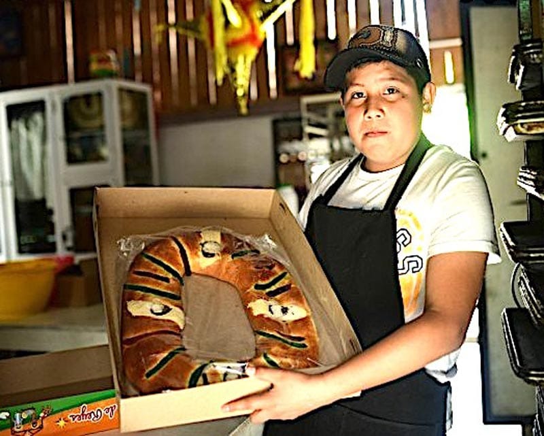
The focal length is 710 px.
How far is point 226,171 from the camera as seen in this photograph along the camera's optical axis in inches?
210

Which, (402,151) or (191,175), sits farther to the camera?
(191,175)

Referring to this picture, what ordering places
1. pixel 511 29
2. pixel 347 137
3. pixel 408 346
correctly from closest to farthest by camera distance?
pixel 408 346
pixel 511 29
pixel 347 137

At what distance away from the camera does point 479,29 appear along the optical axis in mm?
1926

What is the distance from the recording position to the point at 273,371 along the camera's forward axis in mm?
992

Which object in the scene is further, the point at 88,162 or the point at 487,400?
the point at 88,162

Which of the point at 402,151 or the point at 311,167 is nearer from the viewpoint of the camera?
the point at 402,151

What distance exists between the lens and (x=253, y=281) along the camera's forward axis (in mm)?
1180

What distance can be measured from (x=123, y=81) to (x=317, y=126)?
1.54 meters

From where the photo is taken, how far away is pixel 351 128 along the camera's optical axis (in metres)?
1.25

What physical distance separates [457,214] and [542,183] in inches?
5.4

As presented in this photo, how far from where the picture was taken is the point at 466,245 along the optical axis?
1117 millimetres

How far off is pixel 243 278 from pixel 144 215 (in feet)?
0.78

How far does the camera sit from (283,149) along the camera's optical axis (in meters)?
5.07

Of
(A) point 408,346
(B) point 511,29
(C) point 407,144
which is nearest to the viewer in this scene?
(A) point 408,346

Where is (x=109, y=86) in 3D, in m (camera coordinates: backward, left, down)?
(-5.16, 1.17, -0.95)

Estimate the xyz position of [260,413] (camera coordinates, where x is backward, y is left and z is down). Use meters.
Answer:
(-1.01, 0.02, 0.28)

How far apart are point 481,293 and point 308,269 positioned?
2.78ft

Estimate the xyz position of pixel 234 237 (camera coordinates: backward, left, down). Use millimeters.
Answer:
(-1245, 66, 33)

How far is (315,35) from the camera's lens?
16.0 ft

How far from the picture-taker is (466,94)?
2.00 m

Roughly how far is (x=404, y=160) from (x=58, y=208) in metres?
4.60

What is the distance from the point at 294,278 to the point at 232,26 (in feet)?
9.38
